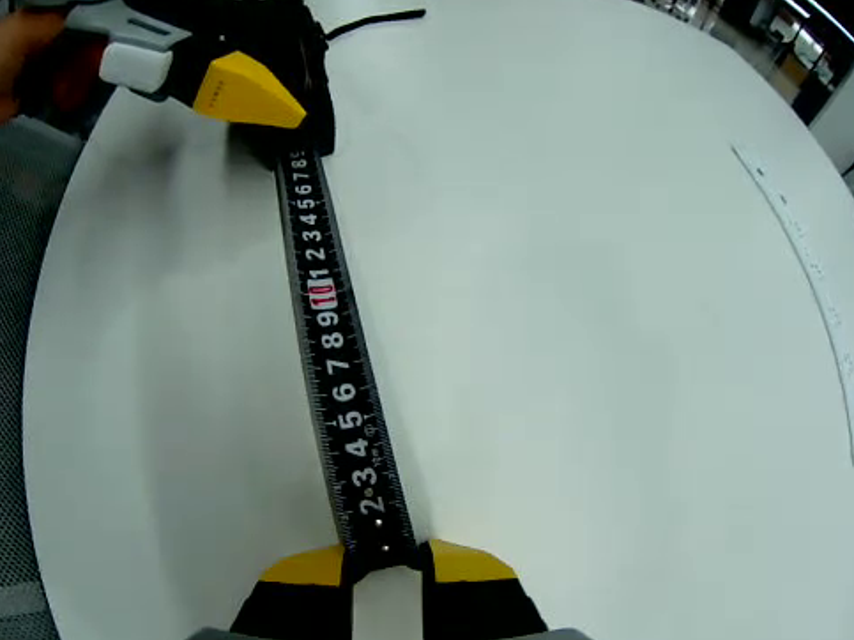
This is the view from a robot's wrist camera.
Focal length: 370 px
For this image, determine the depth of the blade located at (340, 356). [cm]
12.6 cm
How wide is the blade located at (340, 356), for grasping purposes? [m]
0.020 m
